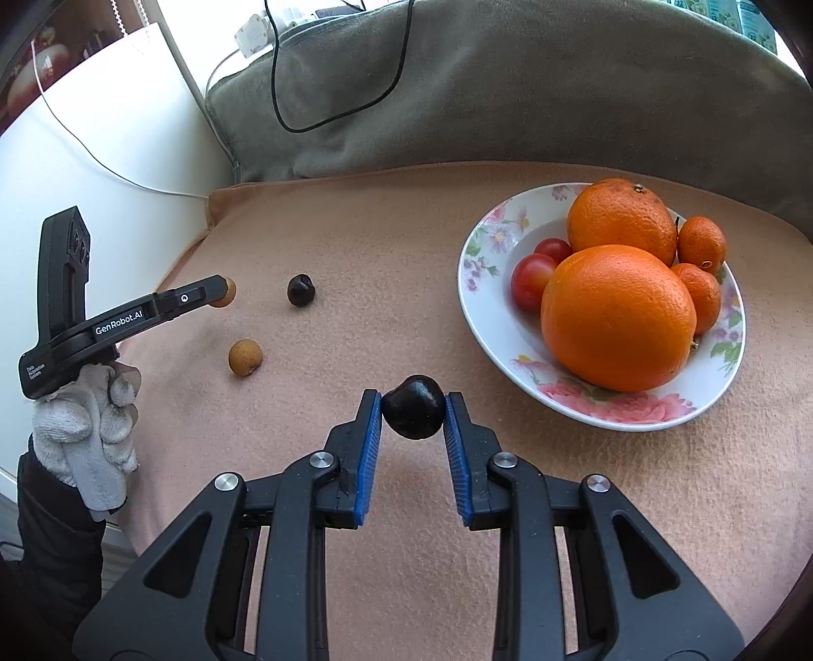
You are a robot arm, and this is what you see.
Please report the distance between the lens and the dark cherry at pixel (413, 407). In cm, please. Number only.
11.0
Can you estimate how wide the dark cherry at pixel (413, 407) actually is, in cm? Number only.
2.4
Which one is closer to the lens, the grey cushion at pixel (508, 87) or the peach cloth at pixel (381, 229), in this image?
grey cushion
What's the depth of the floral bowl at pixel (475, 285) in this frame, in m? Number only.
0.169
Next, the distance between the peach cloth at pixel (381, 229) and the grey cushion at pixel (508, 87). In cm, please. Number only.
16.8
